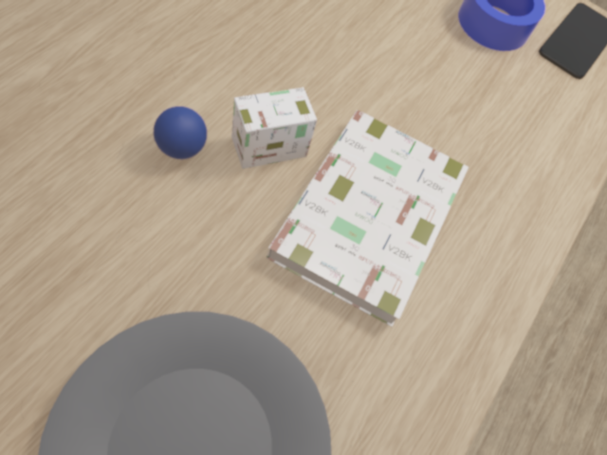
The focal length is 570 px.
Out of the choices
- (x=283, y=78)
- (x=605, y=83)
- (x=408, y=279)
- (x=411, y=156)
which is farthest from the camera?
(x=605, y=83)

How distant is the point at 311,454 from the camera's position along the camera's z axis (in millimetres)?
498

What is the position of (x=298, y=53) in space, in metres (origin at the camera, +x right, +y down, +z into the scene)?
(-0.007, -0.225, 0.739)

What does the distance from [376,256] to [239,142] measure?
193mm

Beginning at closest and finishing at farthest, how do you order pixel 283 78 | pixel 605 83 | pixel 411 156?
pixel 411 156 → pixel 283 78 → pixel 605 83

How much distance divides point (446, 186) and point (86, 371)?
1.360ft

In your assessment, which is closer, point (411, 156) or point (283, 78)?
point (411, 156)

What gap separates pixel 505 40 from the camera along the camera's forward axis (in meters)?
0.784

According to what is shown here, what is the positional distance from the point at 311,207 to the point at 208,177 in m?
0.121

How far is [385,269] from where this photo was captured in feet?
1.905

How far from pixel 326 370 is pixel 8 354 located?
287 millimetres

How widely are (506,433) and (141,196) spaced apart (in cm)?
119.2

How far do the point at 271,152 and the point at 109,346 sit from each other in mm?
261

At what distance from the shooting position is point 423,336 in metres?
0.579

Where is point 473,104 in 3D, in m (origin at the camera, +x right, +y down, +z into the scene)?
(0.224, -0.162, 0.745)

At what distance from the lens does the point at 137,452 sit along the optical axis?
0.486m

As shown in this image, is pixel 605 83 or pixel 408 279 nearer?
pixel 408 279

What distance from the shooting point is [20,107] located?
25.00 inches

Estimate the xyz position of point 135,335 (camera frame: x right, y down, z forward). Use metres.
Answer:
(-0.152, 0.097, 0.522)

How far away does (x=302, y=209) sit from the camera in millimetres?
599

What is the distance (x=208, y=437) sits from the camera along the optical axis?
1.642 feet

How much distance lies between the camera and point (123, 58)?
27.17 inches

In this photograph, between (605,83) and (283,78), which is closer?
(283,78)
